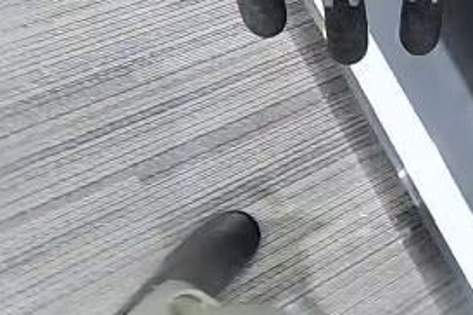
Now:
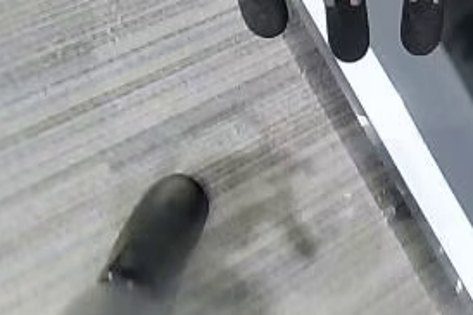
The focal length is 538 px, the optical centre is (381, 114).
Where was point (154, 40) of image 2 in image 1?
[188, 64]
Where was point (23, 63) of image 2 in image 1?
[68, 81]
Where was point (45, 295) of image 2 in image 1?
[70, 301]
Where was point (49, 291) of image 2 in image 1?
[74, 298]
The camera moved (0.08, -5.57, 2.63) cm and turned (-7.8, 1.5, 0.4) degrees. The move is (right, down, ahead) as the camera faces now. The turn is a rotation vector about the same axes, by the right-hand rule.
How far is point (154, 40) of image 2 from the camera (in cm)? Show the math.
Same point in image 1: (188, 64)
Lens distortion: small
Without the rotation = (188, 64) rotated by (7.8, -1.5, -0.4) degrees = (167, -11)
Shift in y = -11 - 40 = -51 px
Pixels from centre = -11 - 114 = -125 px
Depth = (focal length * move down - pixels from centre * move ahead) / shift = (538 * (-5.57) - (-125) * 2.63) / (-51) = (-2996.66 - (-328.75)) / (-51) = -2667.91 / (-51) = 52.3 cm
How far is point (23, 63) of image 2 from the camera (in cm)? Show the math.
Same point in image 1: (68, 81)
Lens distortion: small
Without the rotation = (68, 81) rotated by (7.8, -1.5, -0.4) degrees = (43, 8)
Shift in y = 8 - 63 = -55 px
Pixels from centre = 8 - 114 = -106 px
Depth = (focal length * move down - pixels from centre * move ahead) / shift = (538 * (-5.57) - (-106) * 2.63) / (-55) = (-2996.66 - (-278.78)) / (-55) = -2717.88 / (-55) = 49.4 cm
